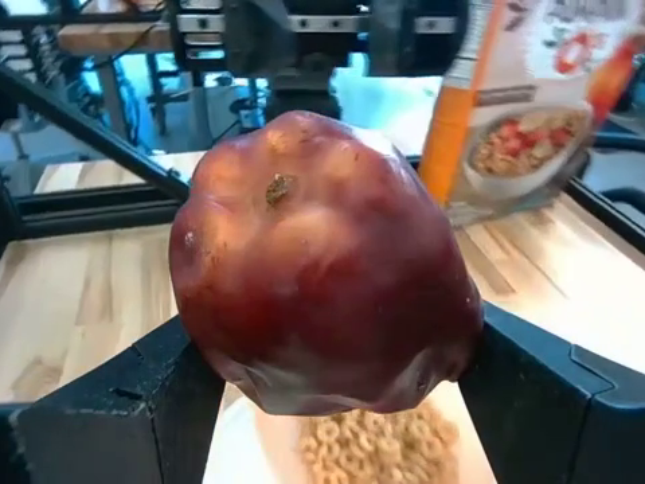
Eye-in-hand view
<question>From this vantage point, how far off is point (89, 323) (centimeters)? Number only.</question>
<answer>40.9</answer>
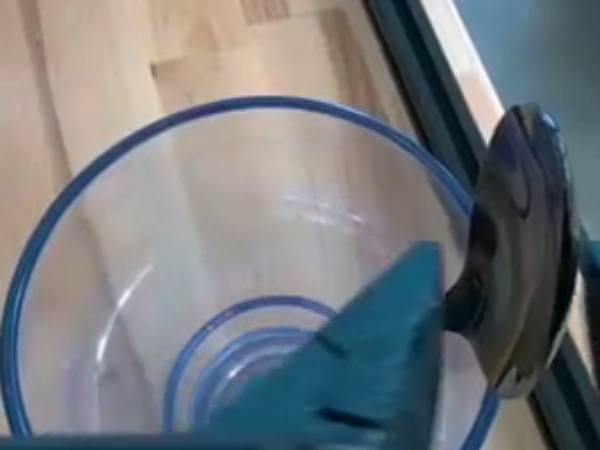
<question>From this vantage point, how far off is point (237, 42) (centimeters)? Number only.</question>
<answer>32.2</answer>
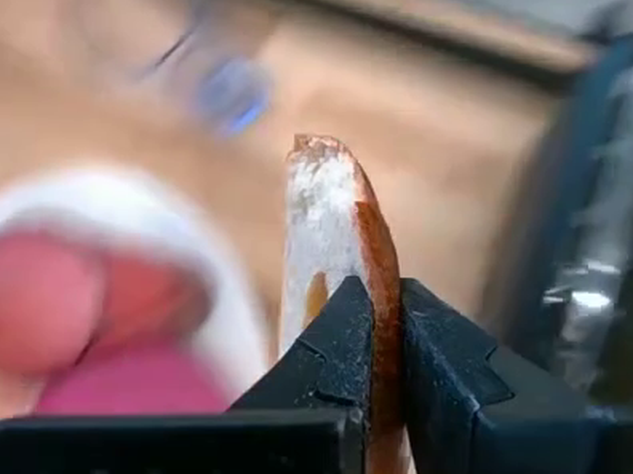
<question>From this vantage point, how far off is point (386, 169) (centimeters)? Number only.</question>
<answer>40.7</answer>
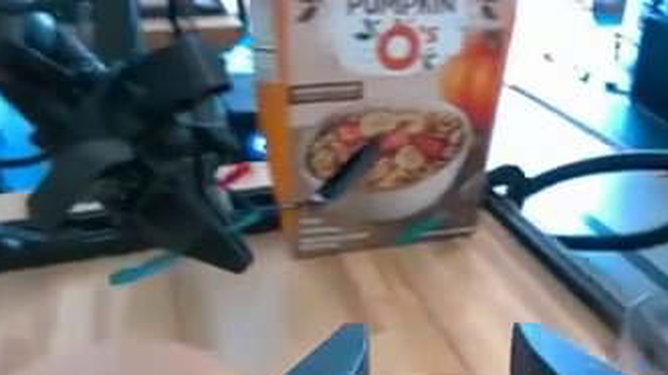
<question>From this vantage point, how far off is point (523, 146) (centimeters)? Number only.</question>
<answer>342.3</answer>
